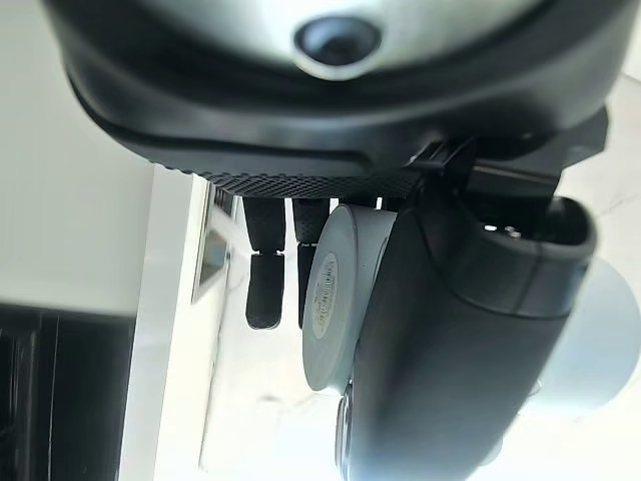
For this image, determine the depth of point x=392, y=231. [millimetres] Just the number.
68
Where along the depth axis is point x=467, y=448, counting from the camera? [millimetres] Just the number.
63
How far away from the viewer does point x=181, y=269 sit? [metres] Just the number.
0.333
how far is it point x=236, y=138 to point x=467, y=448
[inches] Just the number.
3.0
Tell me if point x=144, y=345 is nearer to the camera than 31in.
yes
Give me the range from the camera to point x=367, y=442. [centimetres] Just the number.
7.0
